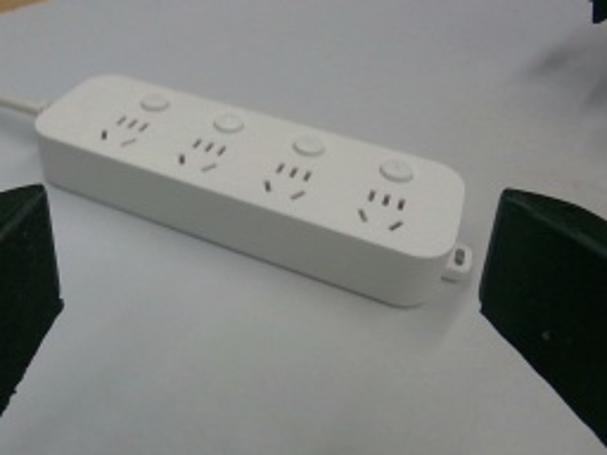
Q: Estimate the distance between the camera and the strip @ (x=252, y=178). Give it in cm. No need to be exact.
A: 23
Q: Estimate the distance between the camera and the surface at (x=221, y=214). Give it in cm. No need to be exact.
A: 23
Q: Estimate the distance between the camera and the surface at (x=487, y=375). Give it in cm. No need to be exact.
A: 21
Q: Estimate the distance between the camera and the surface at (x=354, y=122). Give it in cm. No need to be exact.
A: 34
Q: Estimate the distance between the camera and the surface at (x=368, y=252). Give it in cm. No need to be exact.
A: 21
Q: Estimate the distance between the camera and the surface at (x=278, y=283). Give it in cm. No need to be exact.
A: 23
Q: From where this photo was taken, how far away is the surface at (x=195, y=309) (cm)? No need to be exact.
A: 21
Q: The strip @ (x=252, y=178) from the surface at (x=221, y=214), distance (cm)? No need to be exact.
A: 2
